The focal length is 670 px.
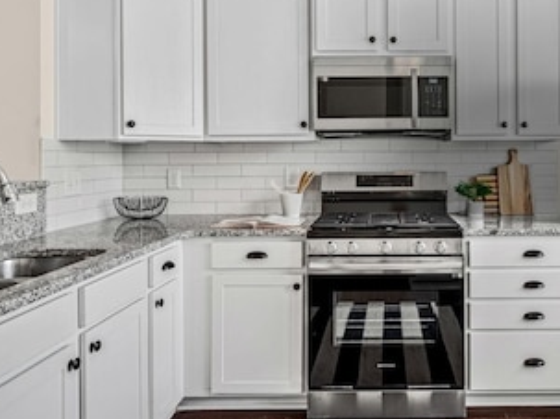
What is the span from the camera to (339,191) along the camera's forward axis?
156 inches

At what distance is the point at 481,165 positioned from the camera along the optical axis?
3.89 metres

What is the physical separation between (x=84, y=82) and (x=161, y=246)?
3.10ft

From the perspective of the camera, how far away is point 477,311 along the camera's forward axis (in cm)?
320

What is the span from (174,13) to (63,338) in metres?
1.98

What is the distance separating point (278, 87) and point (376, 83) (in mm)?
551

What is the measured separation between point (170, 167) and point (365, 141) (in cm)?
118

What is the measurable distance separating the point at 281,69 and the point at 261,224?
0.89 meters

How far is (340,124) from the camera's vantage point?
11.9 ft

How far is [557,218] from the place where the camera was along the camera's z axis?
3.57 metres

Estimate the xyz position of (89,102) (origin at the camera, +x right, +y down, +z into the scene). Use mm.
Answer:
(-899, -524, 3396)

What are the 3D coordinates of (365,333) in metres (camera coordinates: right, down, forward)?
(0.42, 0.59, 3.24)

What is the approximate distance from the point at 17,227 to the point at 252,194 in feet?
4.62

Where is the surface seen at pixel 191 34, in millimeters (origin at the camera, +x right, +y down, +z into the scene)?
(-459, -940, 3645)

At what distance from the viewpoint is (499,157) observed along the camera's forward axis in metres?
3.88

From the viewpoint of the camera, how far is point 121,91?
3.39 m

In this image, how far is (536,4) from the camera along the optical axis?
3.53 m

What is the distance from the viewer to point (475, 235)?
3.18 meters
